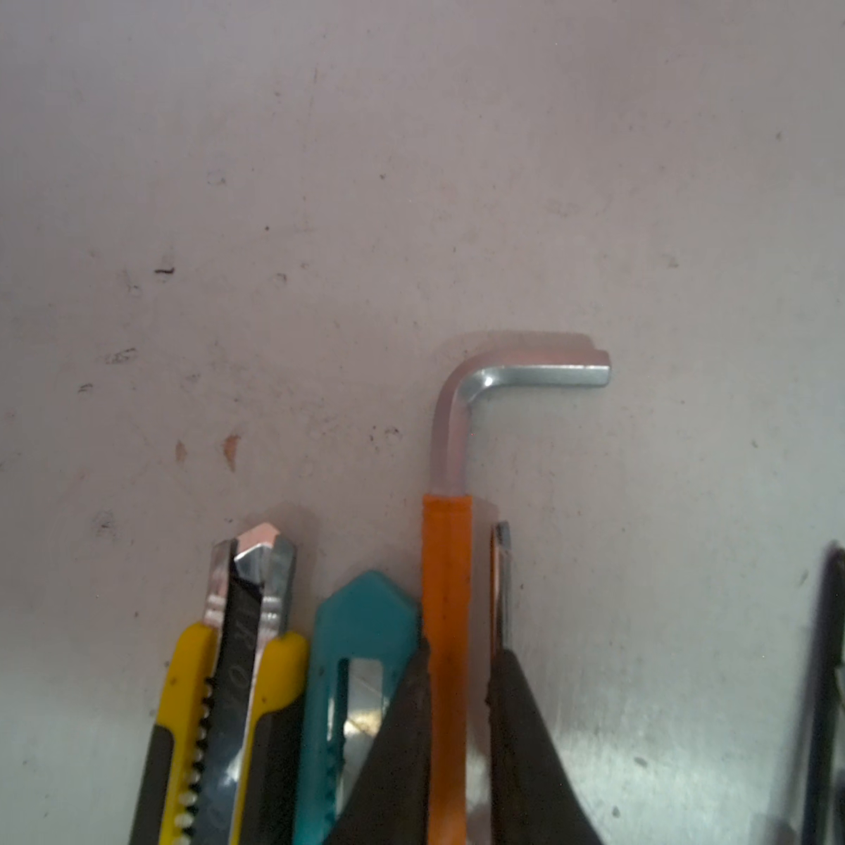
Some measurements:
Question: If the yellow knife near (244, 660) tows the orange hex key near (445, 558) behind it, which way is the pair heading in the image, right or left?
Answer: left

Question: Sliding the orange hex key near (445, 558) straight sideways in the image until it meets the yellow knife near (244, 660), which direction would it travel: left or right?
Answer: left

